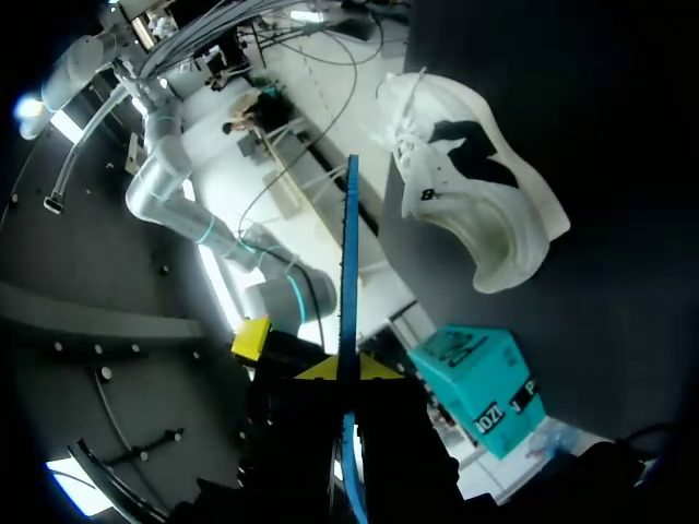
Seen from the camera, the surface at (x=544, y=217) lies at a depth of 0.16 m.
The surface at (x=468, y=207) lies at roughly 0.18 m from the camera.
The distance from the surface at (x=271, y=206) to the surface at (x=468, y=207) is 3.75 m.
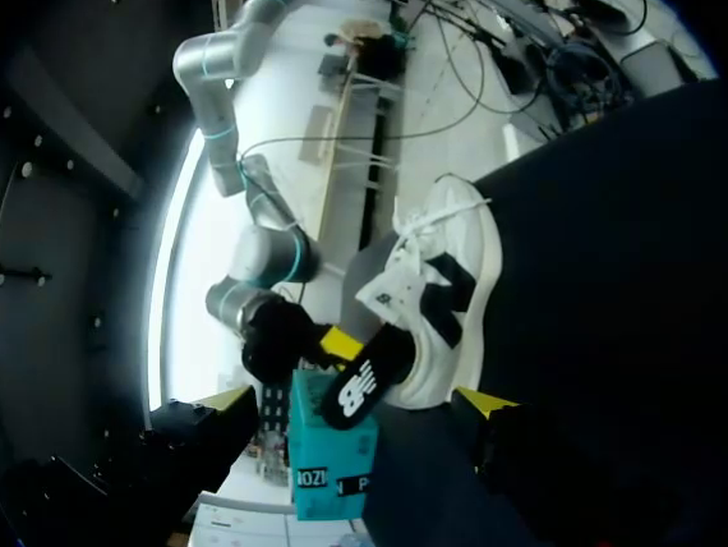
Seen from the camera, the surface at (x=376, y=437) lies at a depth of 0.48 m.
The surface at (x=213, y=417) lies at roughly 0.07 m from the camera.
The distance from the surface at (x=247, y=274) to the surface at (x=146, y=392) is 3.11 m.
